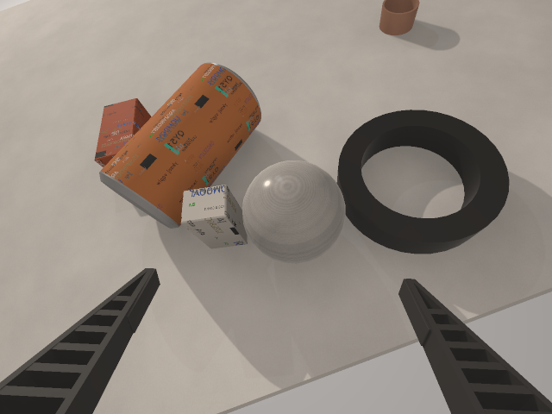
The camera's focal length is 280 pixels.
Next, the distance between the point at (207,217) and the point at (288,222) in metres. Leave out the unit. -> 0.05
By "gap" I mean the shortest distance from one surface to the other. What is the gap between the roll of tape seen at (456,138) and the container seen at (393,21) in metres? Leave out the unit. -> 0.13
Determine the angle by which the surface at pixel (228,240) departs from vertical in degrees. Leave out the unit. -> 0
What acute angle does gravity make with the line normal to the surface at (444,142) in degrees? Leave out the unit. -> 90
